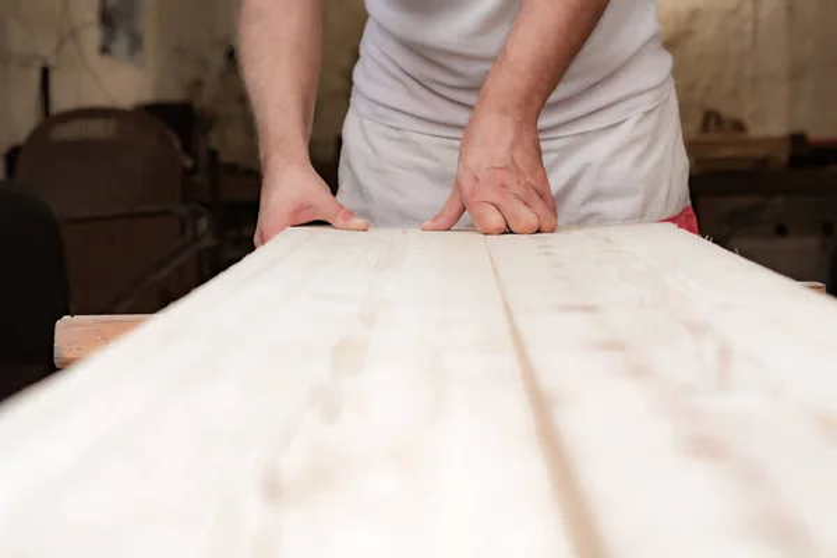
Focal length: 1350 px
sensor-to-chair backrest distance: 3.5 m.
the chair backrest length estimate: 0.4 m.
